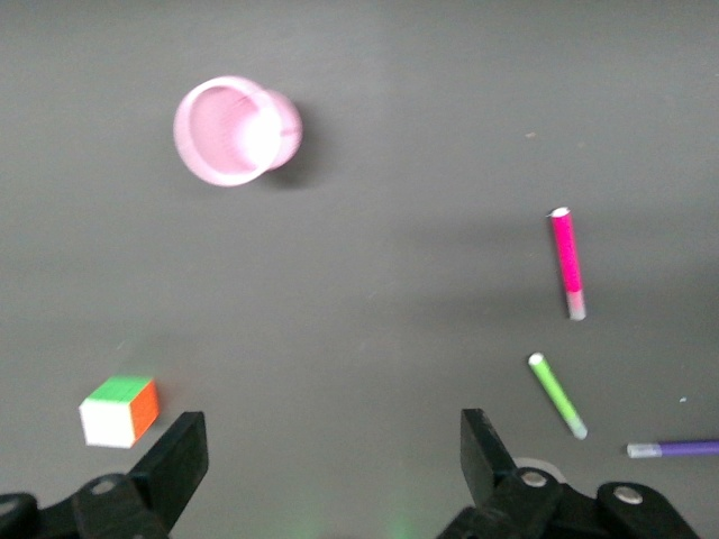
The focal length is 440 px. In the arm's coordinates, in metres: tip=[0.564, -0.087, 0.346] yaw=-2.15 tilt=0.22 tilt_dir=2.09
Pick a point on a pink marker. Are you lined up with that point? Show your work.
Pink marker: at (563, 225)
Going straight down, the gripper lands at: (383, 242)
Gap right in the image ≈ 0.194 m
Gap up in the image ≈ 0.021 m
Image right, in the arm's axes = (cos(yaw), sin(yaw)) = (cos(-2.15), sin(-2.15)) = (-0.547, -0.837)
Image up, in the arm's axes = (-sin(yaw), cos(yaw)) = (0.837, -0.547)
Move = gap right × image right + gap up × image up = 0.194 × (-0.547, -0.837) + 0.021 × (0.837, -0.547) = (-0.089, -0.174) m
Goal = tip + move = (0.564, -0.087) + (-0.089, -0.174) = (0.475, -0.261) m
Distance to move = √((-0.089)² + (-0.174)²) = 0.195 m
Lined up (within 0.02 m)? 0.195 ≥ 0.02, so no
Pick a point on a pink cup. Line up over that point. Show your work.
Pink cup: at (238, 129)
Going straight down, the gripper lands at: (383, 242)
Gap right in the image ≈ -0.156 m
Gap up in the image ≈ 0.127 m
Image right, in the arm's axes = (cos(yaw), sin(yaw)) = (cos(-2.15), sin(-2.15)) = (-0.547, -0.837)
Image up, in the arm's axes = (-sin(yaw), cos(yaw)) = (0.837, -0.547)
Move = gap right × image right + gap up × image up = -0.156 × (-0.547, -0.837) + 0.127 × (0.837, -0.547) = (0.192, 0.061) m
Goal = tip + move = (0.564, -0.087) + (0.192, 0.061) = (0.756, -0.026) m
Distance to move = √(0.192² + 0.061²) = 0.201 m
Lined up before moving (within 0.02 m)? 0.201 ≥ 0.02, so no
